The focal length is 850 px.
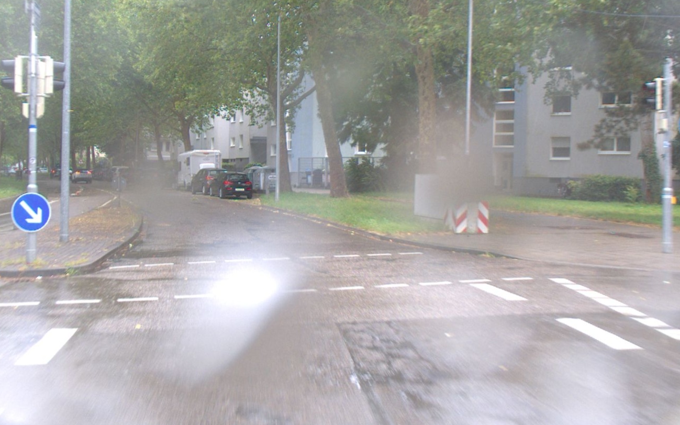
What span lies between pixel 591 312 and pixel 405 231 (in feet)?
34.5

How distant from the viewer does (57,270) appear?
13339 millimetres

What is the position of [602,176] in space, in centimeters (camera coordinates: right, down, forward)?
(1552, -203, 5068)

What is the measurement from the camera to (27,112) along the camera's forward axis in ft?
177

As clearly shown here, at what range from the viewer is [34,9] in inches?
2193

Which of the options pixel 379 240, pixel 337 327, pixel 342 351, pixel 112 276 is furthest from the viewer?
pixel 379 240

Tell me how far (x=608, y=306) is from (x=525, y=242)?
7.71 metres

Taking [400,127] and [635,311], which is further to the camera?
[400,127]

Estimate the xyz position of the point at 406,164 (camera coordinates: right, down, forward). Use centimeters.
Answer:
(403, -278, 5141)

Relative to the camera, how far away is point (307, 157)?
71108 millimetres

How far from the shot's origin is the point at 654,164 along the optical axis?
4540cm

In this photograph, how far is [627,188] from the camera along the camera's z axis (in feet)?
165

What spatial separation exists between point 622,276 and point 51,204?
353 inches

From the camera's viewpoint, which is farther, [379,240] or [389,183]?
[389,183]

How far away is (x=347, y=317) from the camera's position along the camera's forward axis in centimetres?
888

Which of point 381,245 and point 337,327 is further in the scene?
point 381,245

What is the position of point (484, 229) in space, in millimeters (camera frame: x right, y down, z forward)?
(3401, 381, 20111)

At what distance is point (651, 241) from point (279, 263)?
27.6 feet

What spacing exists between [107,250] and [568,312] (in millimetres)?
7693

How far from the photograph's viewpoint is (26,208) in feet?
43.7

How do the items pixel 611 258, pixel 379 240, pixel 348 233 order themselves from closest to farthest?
pixel 611 258 < pixel 379 240 < pixel 348 233

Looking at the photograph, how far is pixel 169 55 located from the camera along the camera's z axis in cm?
4652

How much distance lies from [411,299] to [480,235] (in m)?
10.0
